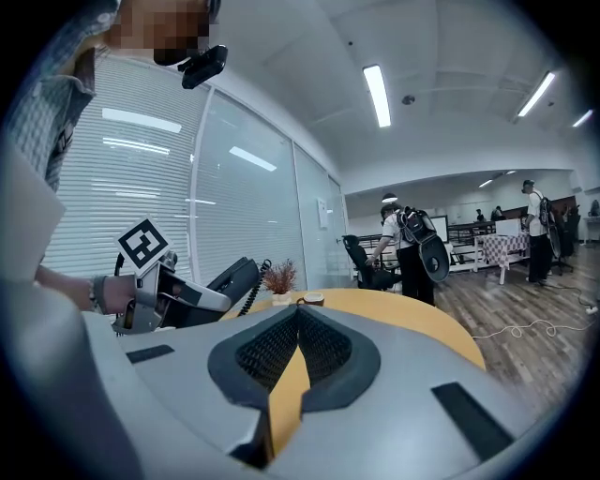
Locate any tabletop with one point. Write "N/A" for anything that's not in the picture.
x=412, y=322
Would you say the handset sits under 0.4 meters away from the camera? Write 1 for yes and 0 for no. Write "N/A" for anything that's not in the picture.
1
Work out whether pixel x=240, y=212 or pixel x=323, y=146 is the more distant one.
pixel x=323, y=146
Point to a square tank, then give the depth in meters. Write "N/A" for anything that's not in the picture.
N/A
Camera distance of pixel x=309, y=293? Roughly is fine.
0.69 meters
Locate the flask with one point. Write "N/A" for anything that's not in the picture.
N/A
